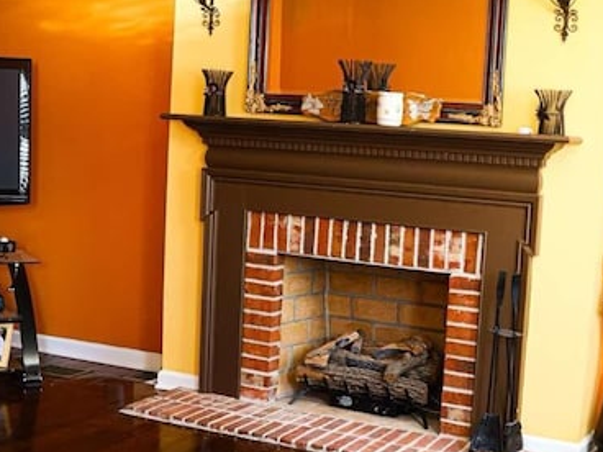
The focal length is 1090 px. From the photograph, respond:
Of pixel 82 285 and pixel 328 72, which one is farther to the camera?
pixel 82 285

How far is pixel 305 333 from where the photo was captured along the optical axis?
195 inches

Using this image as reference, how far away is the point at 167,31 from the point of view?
17.1 ft

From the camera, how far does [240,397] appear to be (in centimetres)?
477

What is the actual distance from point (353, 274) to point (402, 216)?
61 cm

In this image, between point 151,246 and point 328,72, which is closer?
point 328,72

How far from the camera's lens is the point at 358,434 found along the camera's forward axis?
14.1 feet

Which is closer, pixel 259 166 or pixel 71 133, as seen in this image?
pixel 259 166

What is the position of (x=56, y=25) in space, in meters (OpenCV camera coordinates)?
(-1.22, -1.00, 5.53)

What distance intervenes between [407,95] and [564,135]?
640 millimetres

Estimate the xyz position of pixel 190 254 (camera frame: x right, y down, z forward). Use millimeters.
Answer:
(-498, 130, 4925)

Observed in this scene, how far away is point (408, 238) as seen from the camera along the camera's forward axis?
4.38 metres

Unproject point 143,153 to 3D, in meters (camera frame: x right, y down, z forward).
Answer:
(-0.77, -0.35, 5.34)

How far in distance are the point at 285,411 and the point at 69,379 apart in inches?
45.3

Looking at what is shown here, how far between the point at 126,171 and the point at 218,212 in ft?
2.67

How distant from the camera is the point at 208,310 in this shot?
484cm

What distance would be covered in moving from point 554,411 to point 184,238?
71.5 inches

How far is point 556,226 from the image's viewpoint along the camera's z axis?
4120 mm

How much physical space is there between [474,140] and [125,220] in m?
2.05

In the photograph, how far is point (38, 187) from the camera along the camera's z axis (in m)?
5.65

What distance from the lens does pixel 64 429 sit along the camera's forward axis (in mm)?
4298
